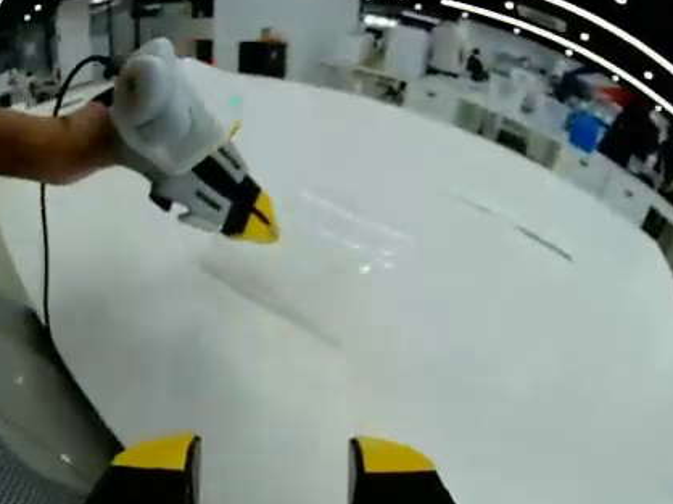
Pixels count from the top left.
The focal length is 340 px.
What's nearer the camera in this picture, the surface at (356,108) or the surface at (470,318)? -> The surface at (470,318) is closer.
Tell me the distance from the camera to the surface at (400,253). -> Maybe 386 millimetres.
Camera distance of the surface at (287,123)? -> It's about 726 millimetres away.
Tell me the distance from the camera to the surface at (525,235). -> I'd say 502 millimetres.
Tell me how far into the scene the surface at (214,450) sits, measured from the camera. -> The camera is 178 millimetres from the surface at (214,450).
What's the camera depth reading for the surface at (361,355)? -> Estimated at 264 millimetres.
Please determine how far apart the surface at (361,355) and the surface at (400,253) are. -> That's roughly 155 millimetres.
